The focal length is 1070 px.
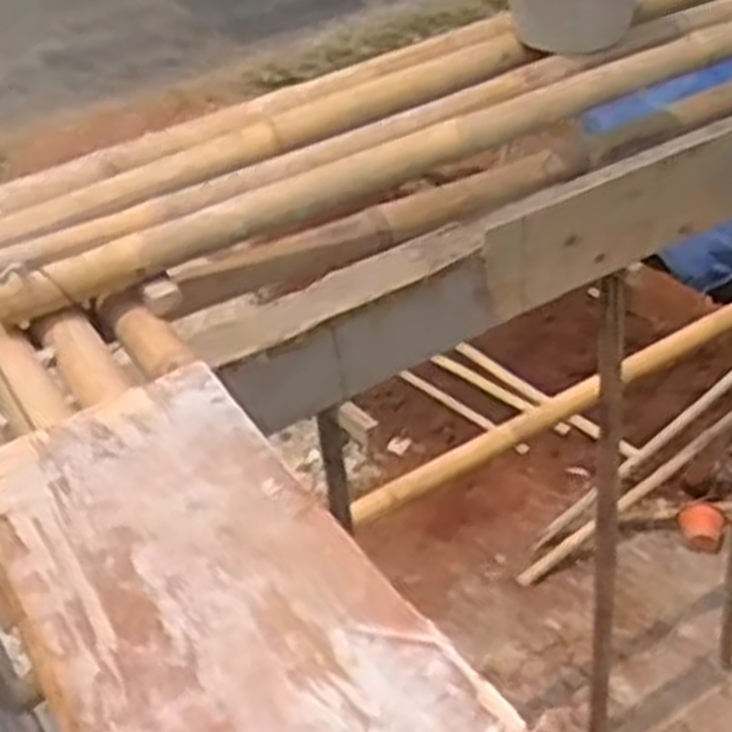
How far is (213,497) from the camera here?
3.828ft

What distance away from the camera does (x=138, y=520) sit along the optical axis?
1149 mm

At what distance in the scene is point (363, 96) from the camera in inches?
67.48

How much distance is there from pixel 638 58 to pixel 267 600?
3.512 feet

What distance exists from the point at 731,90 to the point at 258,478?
1288 millimetres

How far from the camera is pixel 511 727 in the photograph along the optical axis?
0.921 meters

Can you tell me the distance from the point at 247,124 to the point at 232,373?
0.830 m

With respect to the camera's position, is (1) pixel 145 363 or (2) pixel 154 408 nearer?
(2) pixel 154 408

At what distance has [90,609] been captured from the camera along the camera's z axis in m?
1.045

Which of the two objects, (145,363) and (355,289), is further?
(355,289)

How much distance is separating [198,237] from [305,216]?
0.270 m

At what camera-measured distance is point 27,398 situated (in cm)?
136.9

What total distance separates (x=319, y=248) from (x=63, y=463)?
0.761 meters

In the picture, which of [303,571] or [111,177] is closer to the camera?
[303,571]

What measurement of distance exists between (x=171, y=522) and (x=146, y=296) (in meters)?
0.454

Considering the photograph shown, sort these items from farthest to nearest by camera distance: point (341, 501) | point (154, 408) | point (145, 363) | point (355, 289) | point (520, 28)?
point (341, 501) → point (355, 289) → point (520, 28) → point (145, 363) → point (154, 408)

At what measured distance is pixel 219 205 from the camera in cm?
150.0

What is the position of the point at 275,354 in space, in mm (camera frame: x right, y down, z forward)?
(-199, -28, 2381)

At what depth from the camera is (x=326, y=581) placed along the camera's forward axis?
3.446ft

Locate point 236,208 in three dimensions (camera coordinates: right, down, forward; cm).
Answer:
(-18.5, -22.6, 152.7)

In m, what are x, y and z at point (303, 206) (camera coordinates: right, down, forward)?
(-0.099, -0.252, 1.683)

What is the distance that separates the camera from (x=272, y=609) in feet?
3.403

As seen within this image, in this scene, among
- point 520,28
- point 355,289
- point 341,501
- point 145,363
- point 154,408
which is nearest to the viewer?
point 154,408
